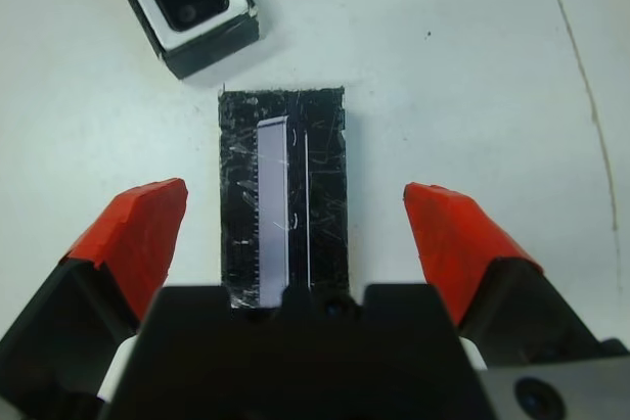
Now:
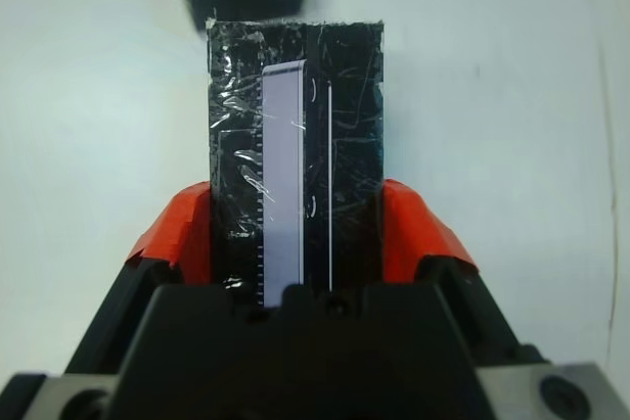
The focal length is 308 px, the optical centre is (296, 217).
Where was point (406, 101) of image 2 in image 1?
[368, 81]
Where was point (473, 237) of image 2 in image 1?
[457, 184]
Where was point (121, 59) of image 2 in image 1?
[128, 119]
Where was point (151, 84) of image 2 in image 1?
[156, 131]
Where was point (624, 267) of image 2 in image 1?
[617, 174]
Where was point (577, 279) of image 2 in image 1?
[569, 197]
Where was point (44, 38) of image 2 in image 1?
[66, 119]
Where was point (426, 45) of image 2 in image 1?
[374, 25]
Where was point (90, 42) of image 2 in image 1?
[101, 112]
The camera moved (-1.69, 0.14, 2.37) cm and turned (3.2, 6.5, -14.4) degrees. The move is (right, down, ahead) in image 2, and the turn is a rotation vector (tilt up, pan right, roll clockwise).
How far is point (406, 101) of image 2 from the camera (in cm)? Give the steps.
Same point in image 1: (368, 81)
Lens distortion: small
Corrected for the turn = (368, 81) rotated by (-3.2, -6.5, 14.4) degrees = (359, 121)
Parallax in x = 359 − 406 = -47 px
Pixels from centre = 359 − 296 = 63 px
Depth = (focal length × move right − pixels from centre × move ahead) / parallax = (308 × (-1.69) − 63 × 2.37) / (-47) = (-520.52 − 149.31) / (-47) = -669.83 / (-47) = 14.3 cm
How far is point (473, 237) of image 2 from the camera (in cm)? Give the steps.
Same point in image 1: (457, 184)
Lens distortion: small
Corrected for the turn = (457, 184) rotated by (-3.2, -6.5, 14.4) degrees = (416, 237)
Parallax in x = 416 − 473 = -57 px
Pixels from centre = 416 − 296 = 120 px
Depth = (focal length × move right − pixels from centre × move ahead) / parallax = (308 × (-1.69) − 120 × 2.37) / (-57) = (-520.52 − 284.4) / (-57) = -804.92 / (-57) = 14.1 cm
